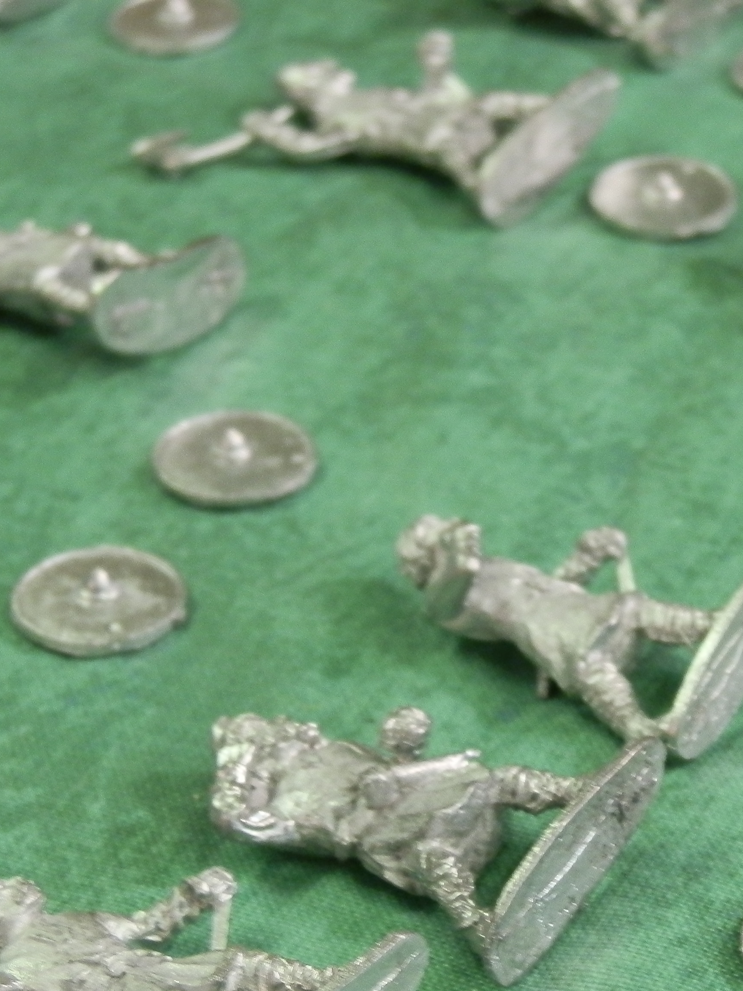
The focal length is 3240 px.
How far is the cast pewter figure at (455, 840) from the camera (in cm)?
22.1
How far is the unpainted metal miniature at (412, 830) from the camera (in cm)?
22.1
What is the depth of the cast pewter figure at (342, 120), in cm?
30.8
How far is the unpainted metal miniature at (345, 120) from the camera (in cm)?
30.8
